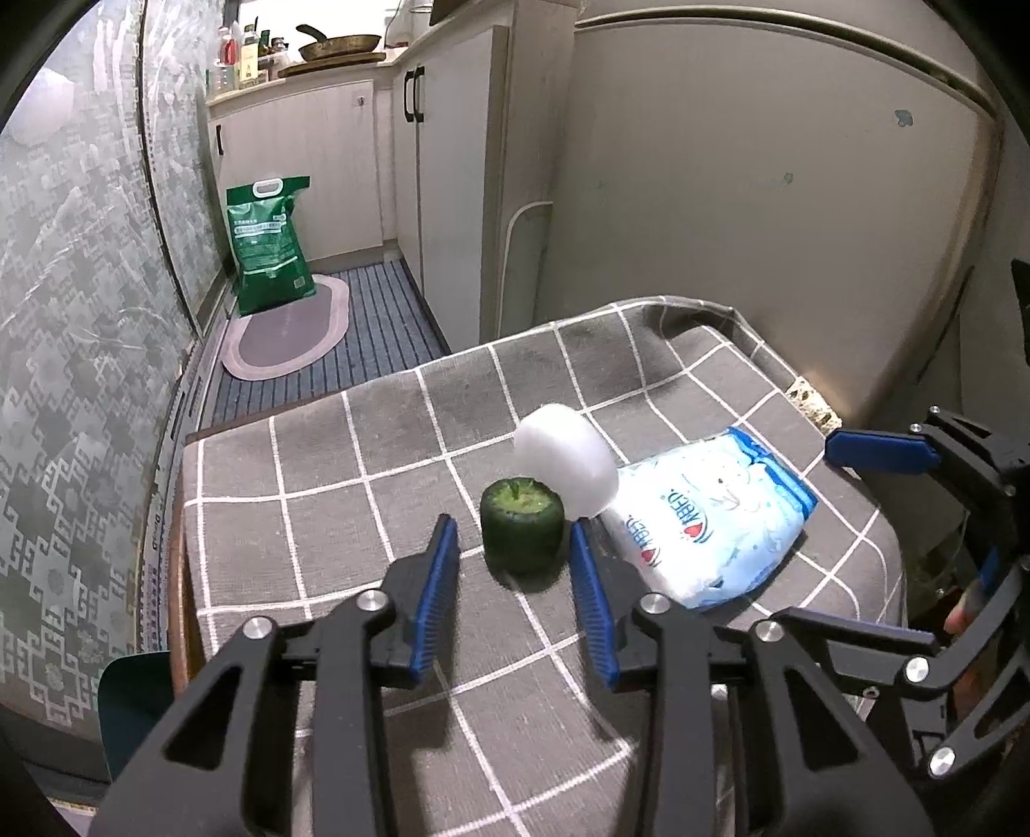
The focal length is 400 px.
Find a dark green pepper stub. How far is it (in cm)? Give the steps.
Position in the image: (522, 531)
Edges: (481, 532), (568, 523)
Size in the image = sqrt((568 - 481)**2 + (532 - 523)**2) = 87 px
Physical size ~ 2.6 cm
Depth = focal length * physical size / size in the image = 400 * 2.6 / 87 = 12.0 cm
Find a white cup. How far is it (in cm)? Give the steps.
Position in the image: (567, 463)
Edges: (523, 418), (611, 502)
Size in the image = sqrt((611 - 523)**2 + (502 - 418)**2) = 122 px
Physical size ~ 3.7 cm
Depth = focal length * physical size / size in the image = 400 * 3.7 / 122 = 12.1 cm
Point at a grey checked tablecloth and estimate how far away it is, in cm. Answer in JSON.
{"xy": [309, 528], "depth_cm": 12.1}
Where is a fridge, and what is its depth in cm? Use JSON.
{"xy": [741, 193], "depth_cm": 19.3}
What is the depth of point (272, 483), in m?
0.126
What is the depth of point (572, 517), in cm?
11.9
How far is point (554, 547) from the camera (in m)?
0.117
